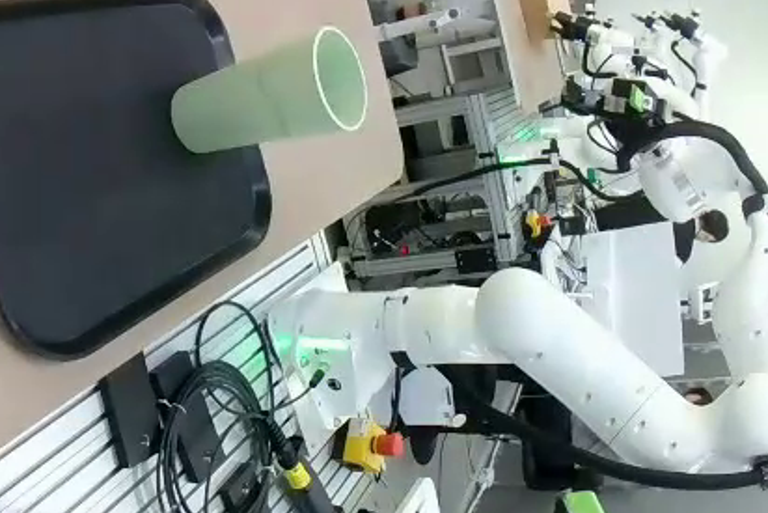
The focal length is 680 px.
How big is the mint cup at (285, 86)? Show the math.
Actual span ≈ 17.4 cm
Edges: (171, 103), (365, 75)
Span in pixels = √((365 - 171)² + (103 - 75)²) = 196 px
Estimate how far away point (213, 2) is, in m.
0.640
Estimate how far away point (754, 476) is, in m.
0.682
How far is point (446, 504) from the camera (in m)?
3.696
